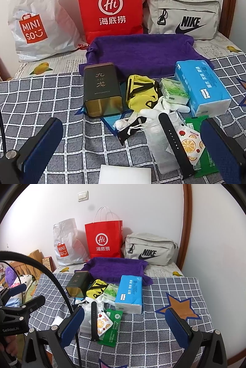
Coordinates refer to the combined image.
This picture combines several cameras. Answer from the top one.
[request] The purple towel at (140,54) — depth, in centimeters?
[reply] Approx. 55.0 centimeters
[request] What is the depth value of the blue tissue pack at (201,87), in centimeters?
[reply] Approx. 33.7 centimeters
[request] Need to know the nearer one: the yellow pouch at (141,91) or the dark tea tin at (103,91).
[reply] The dark tea tin
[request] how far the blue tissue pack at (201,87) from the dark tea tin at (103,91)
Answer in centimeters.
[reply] Approx. 21.3 centimeters
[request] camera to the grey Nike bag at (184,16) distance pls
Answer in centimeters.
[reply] Approx. 58.8 centimeters
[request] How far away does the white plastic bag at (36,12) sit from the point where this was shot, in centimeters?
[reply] Approx. 42.4 centimeters
